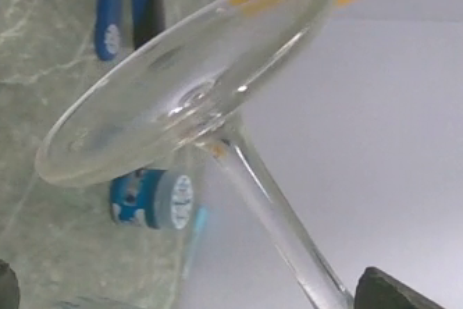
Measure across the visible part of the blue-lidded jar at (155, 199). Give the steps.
Real size: about 8.8 cm
Opposite edges: (110, 199), (192, 199)
Apparent size = 192 - 110 = 82 px
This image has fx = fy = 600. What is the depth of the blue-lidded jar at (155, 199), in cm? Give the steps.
Distance from the camera = focal length * real size / apparent size = 600 * 8.8 / 82 = 64.4 cm
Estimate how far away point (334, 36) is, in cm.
97.5
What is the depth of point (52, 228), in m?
0.531
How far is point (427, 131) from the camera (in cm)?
90.0
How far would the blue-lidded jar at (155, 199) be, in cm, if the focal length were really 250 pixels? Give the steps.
Distance from the camera = focal length * real size / apparent size = 250 * 8.8 / 82 = 26.8 cm
